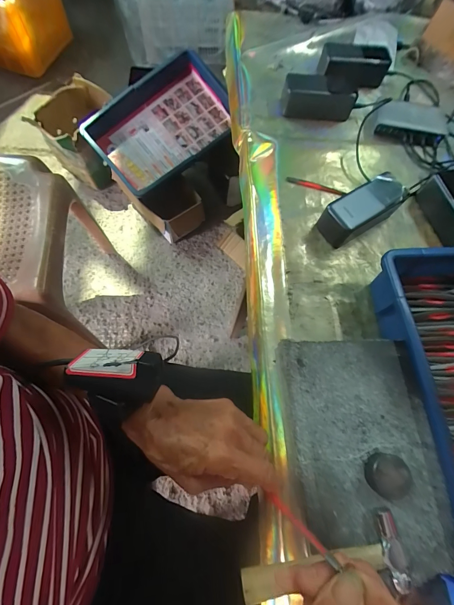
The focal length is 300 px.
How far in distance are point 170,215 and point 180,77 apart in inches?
15.65

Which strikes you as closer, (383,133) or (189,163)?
(383,133)

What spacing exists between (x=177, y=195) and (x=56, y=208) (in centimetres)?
37.4

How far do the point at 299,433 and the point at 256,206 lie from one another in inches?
13.80

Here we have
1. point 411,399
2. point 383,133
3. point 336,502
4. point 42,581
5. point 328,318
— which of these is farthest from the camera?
point 383,133

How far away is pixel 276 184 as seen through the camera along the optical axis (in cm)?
49.3

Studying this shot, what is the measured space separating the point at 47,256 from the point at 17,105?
3.083 feet

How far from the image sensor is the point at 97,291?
3.178 ft

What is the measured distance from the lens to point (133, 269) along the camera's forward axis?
3.281 feet

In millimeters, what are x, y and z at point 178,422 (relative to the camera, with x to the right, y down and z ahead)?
(-37, 93, 233)

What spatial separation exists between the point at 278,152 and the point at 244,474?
0.481m

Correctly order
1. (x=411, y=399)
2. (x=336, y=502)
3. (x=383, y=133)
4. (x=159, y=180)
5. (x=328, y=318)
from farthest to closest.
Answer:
1. (x=159, y=180)
2. (x=383, y=133)
3. (x=328, y=318)
4. (x=411, y=399)
5. (x=336, y=502)

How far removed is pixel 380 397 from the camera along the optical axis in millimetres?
337

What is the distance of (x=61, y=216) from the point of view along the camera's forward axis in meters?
0.600

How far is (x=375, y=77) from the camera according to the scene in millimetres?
606

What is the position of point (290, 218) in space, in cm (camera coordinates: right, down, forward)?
(10.0, -13.2, 47.3)

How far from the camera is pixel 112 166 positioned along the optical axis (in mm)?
885

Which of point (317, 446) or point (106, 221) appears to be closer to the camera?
point (317, 446)

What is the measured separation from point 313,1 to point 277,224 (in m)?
0.547

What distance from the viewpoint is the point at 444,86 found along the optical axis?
61.8 cm

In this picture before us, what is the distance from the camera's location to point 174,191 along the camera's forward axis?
2.938 feet

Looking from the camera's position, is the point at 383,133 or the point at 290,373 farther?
the point at 383,133

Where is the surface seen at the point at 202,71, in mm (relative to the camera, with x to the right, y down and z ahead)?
(-71, -663, 867)
